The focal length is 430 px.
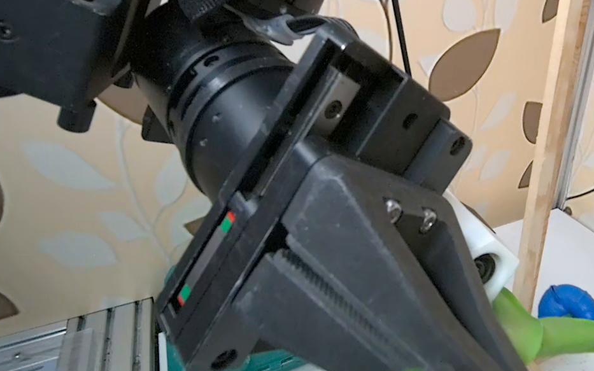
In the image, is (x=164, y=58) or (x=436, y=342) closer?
(x=436, y=342)

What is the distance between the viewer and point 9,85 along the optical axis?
0.178 metres

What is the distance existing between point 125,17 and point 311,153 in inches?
3.90

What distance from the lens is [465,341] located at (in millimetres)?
91

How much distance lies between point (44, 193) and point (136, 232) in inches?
4.01

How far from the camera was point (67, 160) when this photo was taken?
563 mm

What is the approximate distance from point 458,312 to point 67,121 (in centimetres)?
15.9

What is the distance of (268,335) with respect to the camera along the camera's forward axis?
0.111 meters

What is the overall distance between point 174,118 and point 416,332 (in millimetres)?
115

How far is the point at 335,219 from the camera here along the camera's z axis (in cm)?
10.7

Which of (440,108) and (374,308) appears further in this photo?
(440,108)

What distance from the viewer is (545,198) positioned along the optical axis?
36.4 centimetres

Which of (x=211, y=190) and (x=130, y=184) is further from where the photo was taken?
(x=130, y=184)

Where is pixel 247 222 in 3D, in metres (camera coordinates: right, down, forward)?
(-0.011, 0.009, 0.119)

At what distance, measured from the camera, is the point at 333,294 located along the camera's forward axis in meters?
0.105

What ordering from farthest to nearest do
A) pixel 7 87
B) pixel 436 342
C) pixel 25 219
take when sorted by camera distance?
1. pixel 25 219
2. pixel 7 87
3. pixel 436 342

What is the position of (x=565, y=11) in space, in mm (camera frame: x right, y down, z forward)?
(209, -128, 289)

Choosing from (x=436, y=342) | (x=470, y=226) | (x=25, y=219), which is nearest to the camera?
(x=436, y=342)

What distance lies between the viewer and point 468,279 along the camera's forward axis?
4.58 inches

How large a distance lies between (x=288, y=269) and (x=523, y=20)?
686 millimetres

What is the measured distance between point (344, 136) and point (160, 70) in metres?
0.077

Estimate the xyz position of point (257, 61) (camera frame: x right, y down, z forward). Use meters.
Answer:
(-0.012, -0.042, 0.162)

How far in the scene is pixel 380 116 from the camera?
0.430 feet
